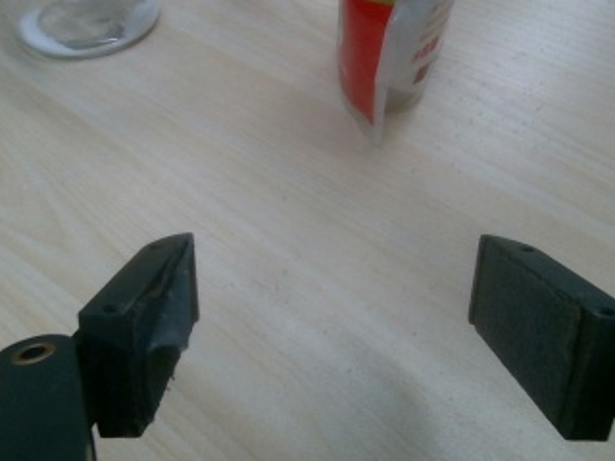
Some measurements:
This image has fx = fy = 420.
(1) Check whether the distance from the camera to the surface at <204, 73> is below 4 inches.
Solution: Nope.
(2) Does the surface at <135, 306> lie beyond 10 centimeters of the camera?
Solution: Nope.
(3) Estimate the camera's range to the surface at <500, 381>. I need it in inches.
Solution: It's 5.4 inches away.
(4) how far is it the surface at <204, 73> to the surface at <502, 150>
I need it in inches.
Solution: Just about 5.9 inches.
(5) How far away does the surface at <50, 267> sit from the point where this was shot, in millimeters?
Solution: I'd estimate 152 millimeters.
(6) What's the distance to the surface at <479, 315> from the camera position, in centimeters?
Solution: Roughly 9.7 centimeters.
